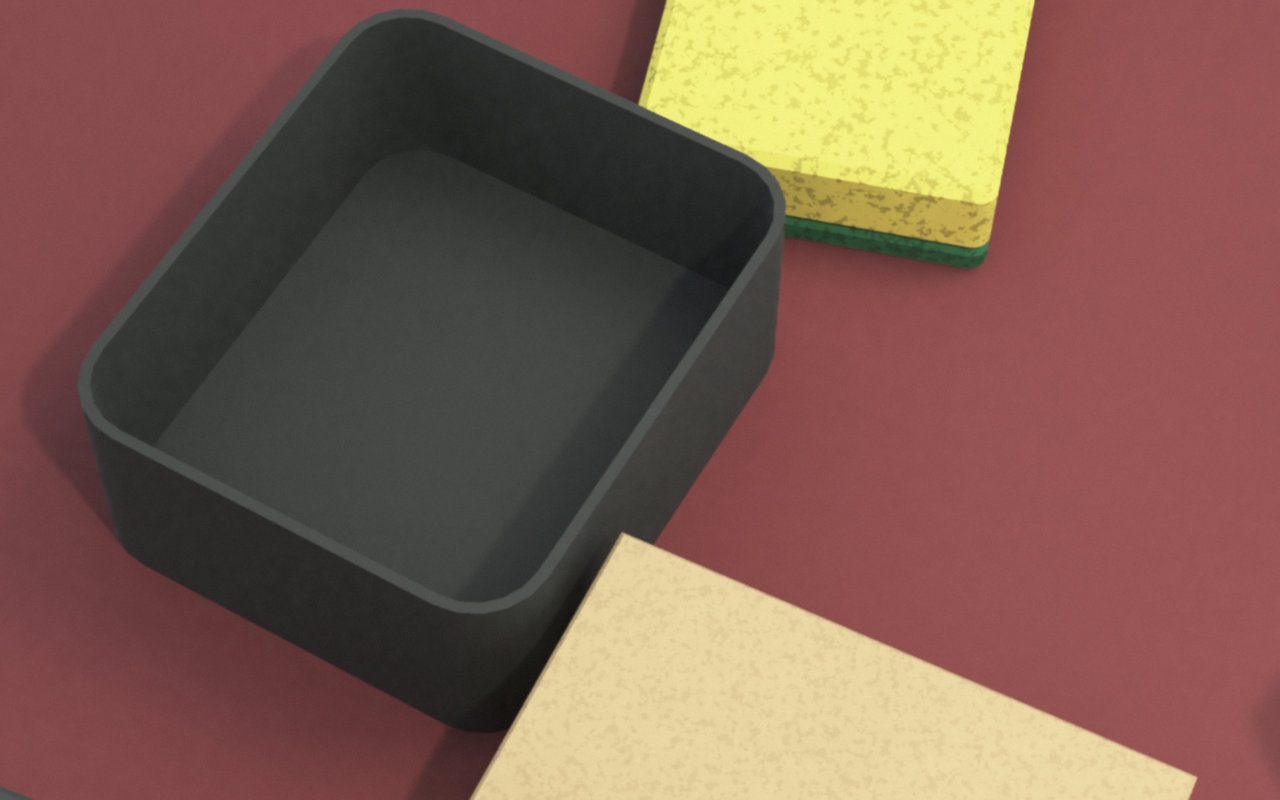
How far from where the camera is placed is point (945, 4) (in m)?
0.598

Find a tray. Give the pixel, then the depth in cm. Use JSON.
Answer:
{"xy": [436, 360], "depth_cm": 57.8}

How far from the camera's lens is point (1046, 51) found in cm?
62.3

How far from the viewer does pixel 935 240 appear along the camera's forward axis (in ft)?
1.926

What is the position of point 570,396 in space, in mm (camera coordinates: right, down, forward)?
(-13, -1, 573)

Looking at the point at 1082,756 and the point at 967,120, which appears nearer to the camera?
the point at 1082,756

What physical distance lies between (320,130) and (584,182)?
5.1 cm

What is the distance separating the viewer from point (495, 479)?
0.564 m

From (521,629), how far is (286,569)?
1.70 inches

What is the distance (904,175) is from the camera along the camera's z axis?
57.6cm

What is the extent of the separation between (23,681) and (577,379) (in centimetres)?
11.6

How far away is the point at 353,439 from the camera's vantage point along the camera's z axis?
22.36 inches

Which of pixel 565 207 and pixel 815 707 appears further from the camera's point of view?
pixel 565 207

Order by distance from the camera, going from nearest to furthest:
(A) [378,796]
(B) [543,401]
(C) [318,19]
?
(A) [378,796] < (B) [543,401] < (C) [318,19]

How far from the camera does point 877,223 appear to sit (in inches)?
23.09

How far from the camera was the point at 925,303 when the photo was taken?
58.9 centimetres

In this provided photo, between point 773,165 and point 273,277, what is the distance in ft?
0.318

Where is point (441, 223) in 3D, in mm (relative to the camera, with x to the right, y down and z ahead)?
(-38, -34, 595)
